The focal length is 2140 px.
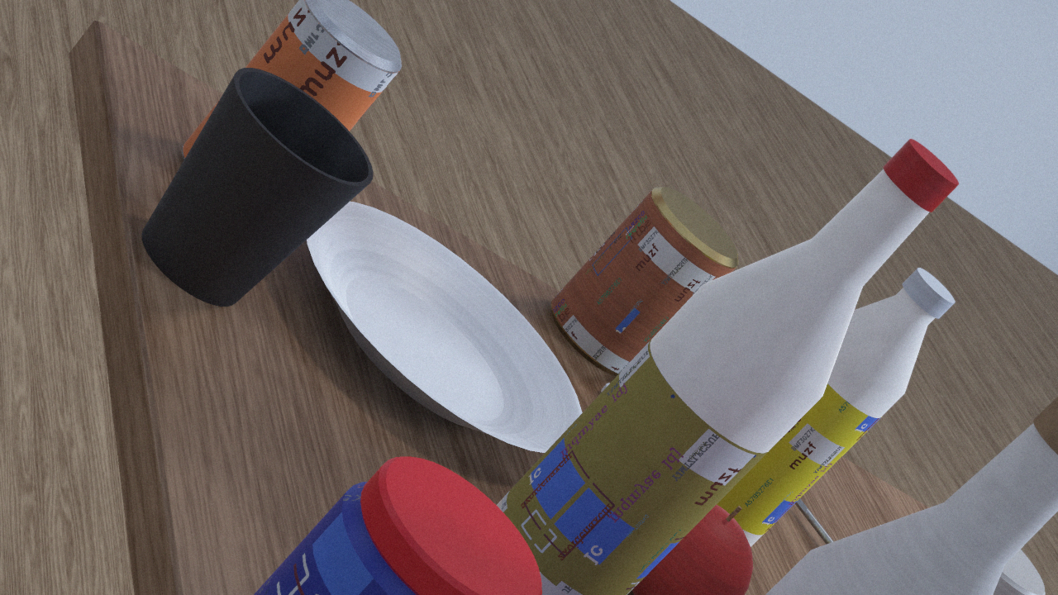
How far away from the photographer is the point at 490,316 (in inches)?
50.55

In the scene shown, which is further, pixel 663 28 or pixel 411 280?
pixel 663 28

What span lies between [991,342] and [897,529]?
4.99m

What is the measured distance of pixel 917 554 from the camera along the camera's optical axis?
79.0 centimetres

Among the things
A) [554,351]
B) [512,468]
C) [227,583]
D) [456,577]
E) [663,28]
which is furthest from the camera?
[663,28]

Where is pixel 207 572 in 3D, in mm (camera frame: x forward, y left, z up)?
(891, 134, -114)

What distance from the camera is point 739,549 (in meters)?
1.14

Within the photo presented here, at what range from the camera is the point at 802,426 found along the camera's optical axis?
127.4 cm

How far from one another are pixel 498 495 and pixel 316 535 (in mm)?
340

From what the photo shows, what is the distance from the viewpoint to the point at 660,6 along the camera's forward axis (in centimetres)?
604.8

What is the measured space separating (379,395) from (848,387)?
0.30 m

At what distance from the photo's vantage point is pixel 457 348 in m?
1.24

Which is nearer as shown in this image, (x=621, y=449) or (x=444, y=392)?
(x=621, y=449)

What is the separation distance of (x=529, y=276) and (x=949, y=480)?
10.224 feet

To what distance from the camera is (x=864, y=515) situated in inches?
60.41

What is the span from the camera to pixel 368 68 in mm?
1144

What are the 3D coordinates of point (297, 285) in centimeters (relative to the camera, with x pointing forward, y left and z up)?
(116.8, 12.6, 0.7)
